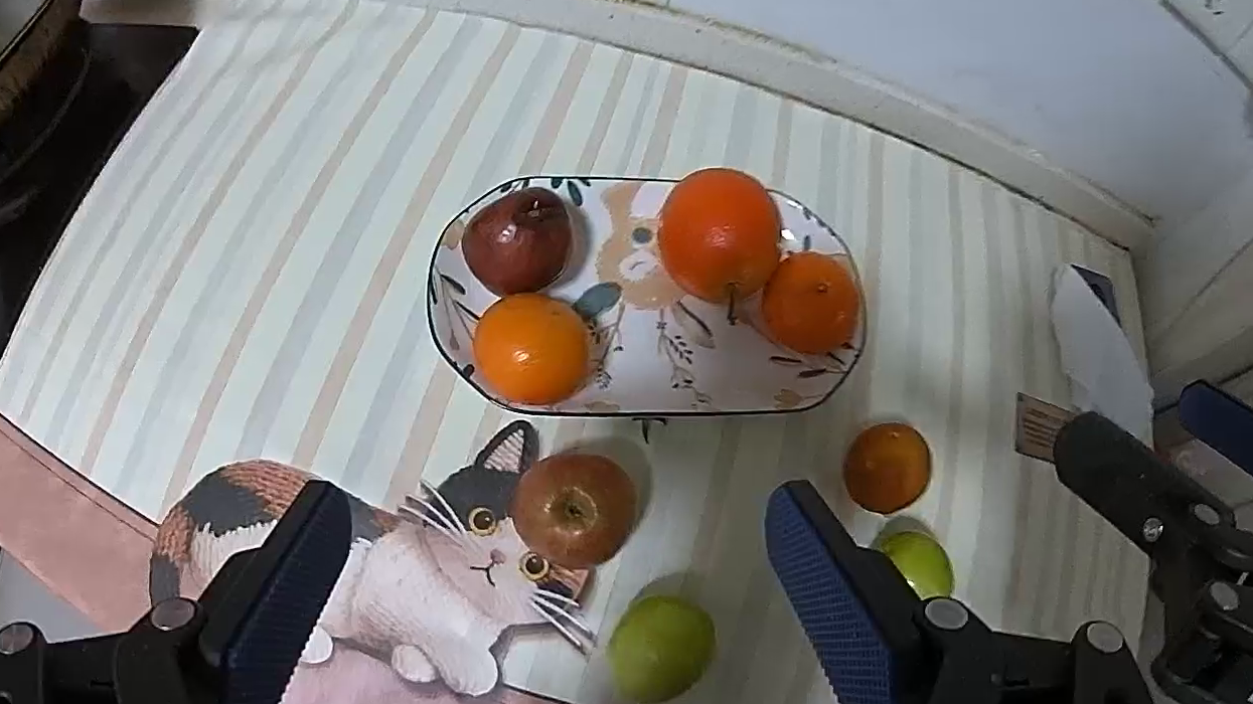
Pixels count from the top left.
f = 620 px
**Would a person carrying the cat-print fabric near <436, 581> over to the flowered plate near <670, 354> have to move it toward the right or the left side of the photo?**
right

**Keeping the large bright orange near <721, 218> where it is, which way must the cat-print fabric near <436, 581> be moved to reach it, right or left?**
right

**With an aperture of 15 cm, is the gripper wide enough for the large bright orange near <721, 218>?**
yes

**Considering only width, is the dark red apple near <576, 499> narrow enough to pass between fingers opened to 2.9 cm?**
no

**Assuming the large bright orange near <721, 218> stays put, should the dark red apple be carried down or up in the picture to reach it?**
up

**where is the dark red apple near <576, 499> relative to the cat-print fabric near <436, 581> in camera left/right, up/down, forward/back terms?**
right 7.6 cm; up 6.1 cm; back 3.4 cm

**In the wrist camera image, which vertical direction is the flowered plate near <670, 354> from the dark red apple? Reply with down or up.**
up

